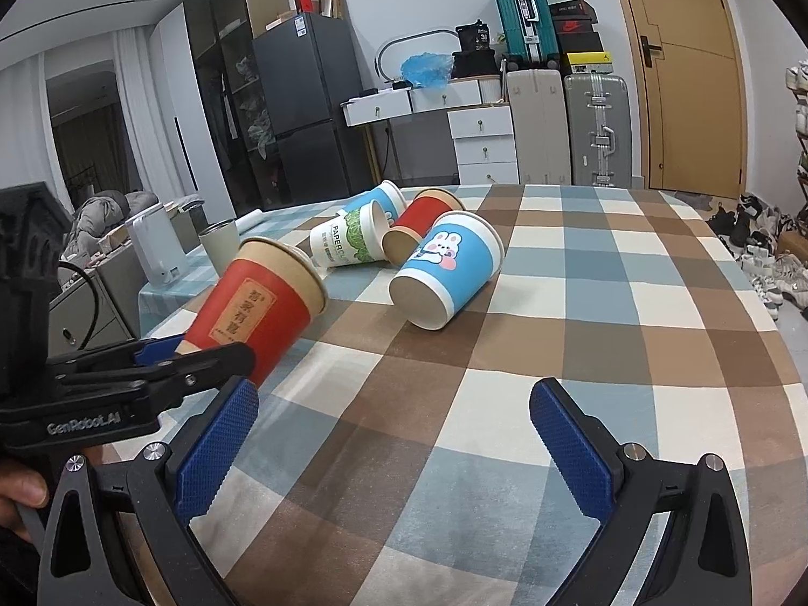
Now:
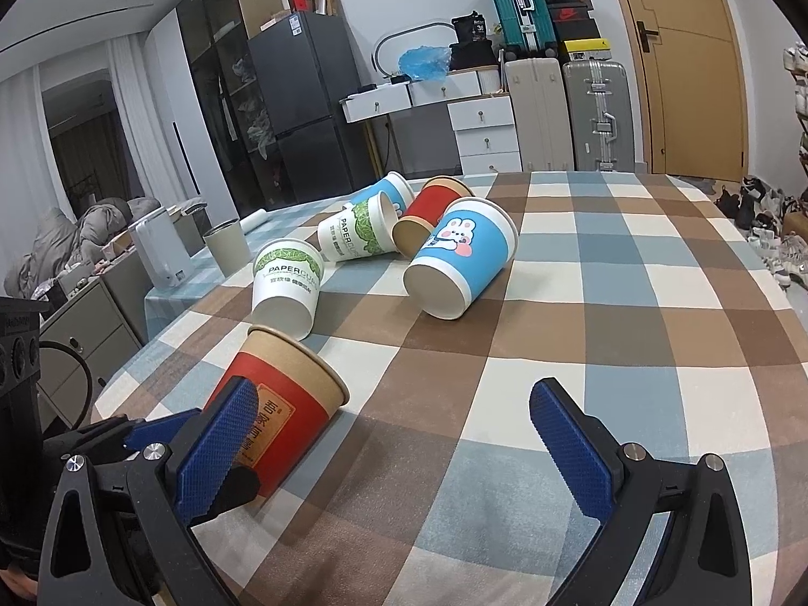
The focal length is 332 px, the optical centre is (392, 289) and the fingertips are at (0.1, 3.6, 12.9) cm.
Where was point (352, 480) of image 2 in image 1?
[330, 480]
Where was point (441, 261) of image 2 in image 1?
[425, 274]
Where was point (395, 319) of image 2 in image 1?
[380, 327]
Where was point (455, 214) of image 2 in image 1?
[443, 227]
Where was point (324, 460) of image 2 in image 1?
[305, 460]
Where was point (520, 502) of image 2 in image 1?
[487, 509]
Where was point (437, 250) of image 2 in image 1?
[422, 263]
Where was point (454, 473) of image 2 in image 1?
[426, 478]
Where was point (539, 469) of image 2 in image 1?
[507, 478]
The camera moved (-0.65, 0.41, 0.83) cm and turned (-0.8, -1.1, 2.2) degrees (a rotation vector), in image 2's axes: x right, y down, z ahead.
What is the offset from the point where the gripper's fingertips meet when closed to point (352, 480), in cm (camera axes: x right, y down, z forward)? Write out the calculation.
Match in image 1: (330, 480)
Lens distortion: too large to triangulate
Estimated depth ≈ 15.7 cm
Right of the camera ≈ -2.2 cm
Down from the camera ≈ 10.3 cm
Offset = (right, down, depth) - fingertips = (-2.2, 10.3, 15.7) - (0.1, 3.6, 12.9) = (-2.3, 6.7, 2.8) cm
Would closing now pinch that exact spot? no
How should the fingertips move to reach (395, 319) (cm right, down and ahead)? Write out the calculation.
Match in image 1: (380, 327)
Lens distortion: small
Without the rotation = (380, 327) rotated by (0.8, 1.1, -2.2) degrees = (388, 323)
Parallax in x = 388 - 395 = -7 px, too small to triangulate
Estimated depth ≈ 27.5 cm
Right of the camera = (x - centre x) * depth / focal length = (395 - 392) * 27.5 / 332 = 0.2 cm
Down from the camera = (y - centre y) * depth / focal length = (319 - 289) * 27.5 / 332 = 2.5 cm
Offset = (right, down, depth) - fingertips = (0.2, 2.5, 27.5) - (0.1, 3.6, 12.9) = (0.1, -1.1, 14.6) cm
Would closing now pinch that exact spot? no
